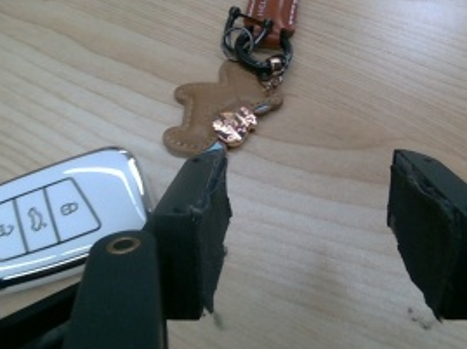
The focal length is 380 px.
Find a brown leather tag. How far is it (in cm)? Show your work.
Location: (209, 99)
Opposite edges: (163, 134), (256, 80)
Span in pixels = √((256 - 163)² + (134 - 80)²) = 108 px
Actual span ≈ 4.7 cm
Distance = focal length · actual span / span in pixels = 380 · 4.7 / 108 = 16.5 cm
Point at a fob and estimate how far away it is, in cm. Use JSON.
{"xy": [25, 228], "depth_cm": 12.6}
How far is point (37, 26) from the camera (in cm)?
18.3
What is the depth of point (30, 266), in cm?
12.3
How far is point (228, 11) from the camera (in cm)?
19.7
